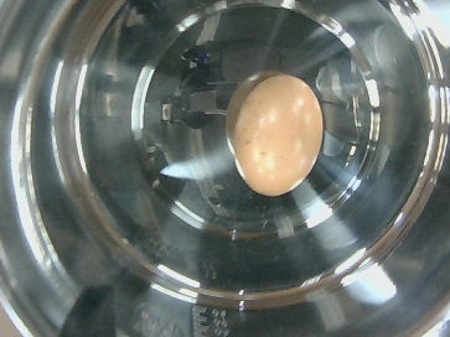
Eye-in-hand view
1. Tell me the gap between the fingertips and the egg.
(A) 13.0 cm
(B) 107.7 cm
(C) 26.3 cm
(D) 53.2 cm
(A) 13.0 cm
